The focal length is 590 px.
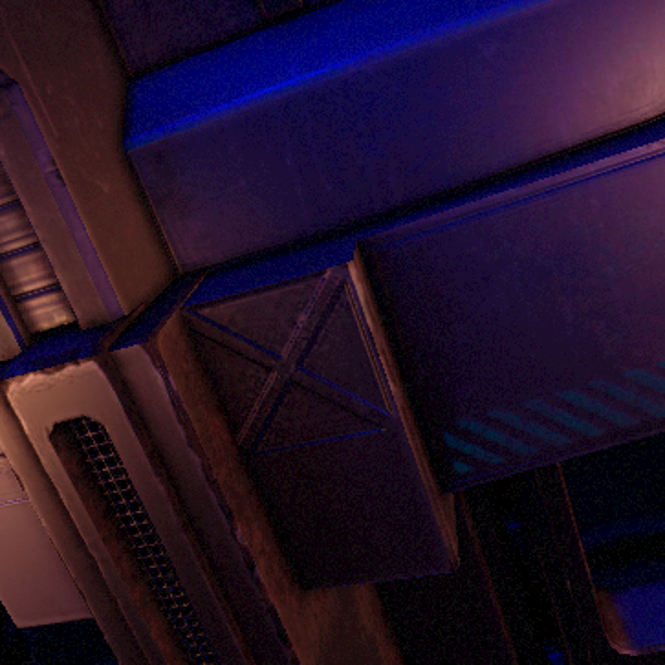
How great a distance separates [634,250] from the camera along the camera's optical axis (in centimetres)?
123

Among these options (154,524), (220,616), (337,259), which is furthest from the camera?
(220,616)

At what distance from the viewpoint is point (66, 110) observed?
110cm

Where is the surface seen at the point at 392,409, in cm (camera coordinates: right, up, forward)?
(12, -14, 122)

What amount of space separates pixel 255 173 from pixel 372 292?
1.23 feet

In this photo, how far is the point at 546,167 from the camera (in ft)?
4.03

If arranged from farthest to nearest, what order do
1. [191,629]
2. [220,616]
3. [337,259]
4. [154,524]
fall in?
[191,629], [220,616], [154,524], [337,259]

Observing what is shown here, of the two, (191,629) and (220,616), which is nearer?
(220,616)

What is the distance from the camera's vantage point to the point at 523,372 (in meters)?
1.34

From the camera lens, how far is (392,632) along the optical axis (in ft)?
7.45

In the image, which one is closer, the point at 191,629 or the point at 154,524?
the point at 154,524

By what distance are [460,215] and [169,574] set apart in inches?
38.6

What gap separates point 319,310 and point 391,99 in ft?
1.58

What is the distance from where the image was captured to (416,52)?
1.16 meters

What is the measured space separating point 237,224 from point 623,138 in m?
0.87

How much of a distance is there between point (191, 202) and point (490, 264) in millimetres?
680

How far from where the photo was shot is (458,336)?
1.30 meters

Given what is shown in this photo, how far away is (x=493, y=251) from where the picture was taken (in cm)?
122

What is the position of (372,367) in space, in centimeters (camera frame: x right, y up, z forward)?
(8, -6, 118)

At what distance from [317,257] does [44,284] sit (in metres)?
0.56

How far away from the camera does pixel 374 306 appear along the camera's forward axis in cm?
121

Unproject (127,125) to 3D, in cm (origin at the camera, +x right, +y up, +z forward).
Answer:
(-48, 48, 129)
